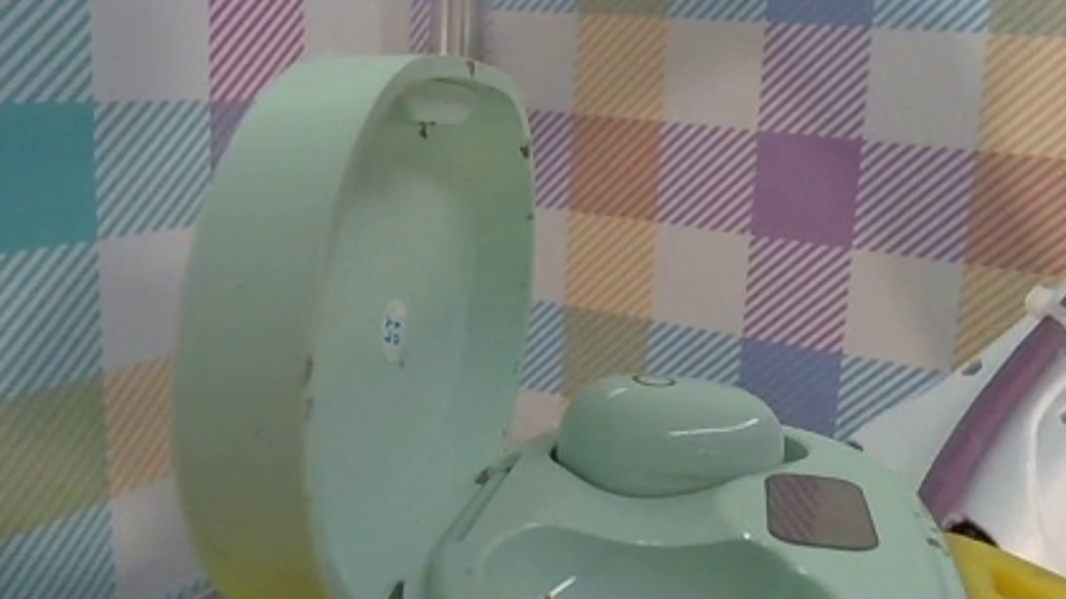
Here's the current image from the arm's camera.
[request] A speaker who always confuses left and right asks for 'the right one' of the lid located at (300, 402) and the pale green earbud located at (638, 435) in this picture. Which do they actually want, the pale green earbud located at (638, 435) or the lid located at (300, 402)?
[reply] The lid.
[request] If a finger tracing straight across the picture must touch the lid located at (300, 402) before the pale green earbud located at (638, 435), does it start from the right or left?
[reply] Left.
